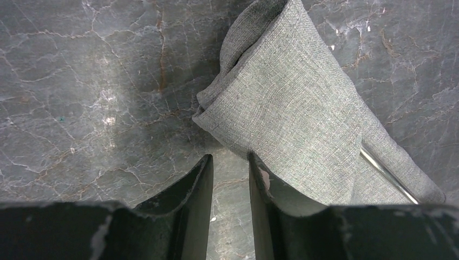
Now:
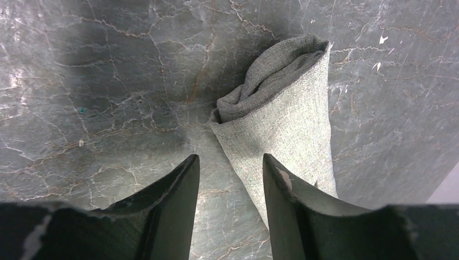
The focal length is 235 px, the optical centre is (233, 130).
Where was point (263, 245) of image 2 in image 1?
hidden
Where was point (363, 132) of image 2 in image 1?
[423, 77]
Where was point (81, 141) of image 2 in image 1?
[72, 148]
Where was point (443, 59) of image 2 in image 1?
out of view
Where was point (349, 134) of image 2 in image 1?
[400, 83]
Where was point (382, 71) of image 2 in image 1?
out of view
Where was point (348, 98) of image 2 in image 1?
[376, 38]
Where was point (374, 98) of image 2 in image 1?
[423, 27]
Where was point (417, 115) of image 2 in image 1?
out of view
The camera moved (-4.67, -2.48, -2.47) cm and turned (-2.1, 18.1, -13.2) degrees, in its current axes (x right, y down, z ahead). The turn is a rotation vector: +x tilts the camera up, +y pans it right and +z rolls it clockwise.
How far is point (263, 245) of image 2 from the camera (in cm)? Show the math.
Match in image 1: hidden, so can't triangulate
Depth by eye ≈ 27.7 cm
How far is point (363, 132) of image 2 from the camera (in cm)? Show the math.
Match in image 1: (423, 77)
Lens distortion: small
With the camera's turn undone = (423, 77) rotated by (2.1, -18.1, 13.2) degrees = (330, 108)
Disparity in x = 330 - 363 = -33 px
Pixels from centre = 330 - 233 = 97 px
Depth = (focal length × move right - pixels from centre × move ahead) / disparity = (235 × (-4.67) - 97 × (-2.47)) / (-33) = (-1097.45 - (-239.59)) / (-33) = -857.86 / (-33) = 26.0 cm
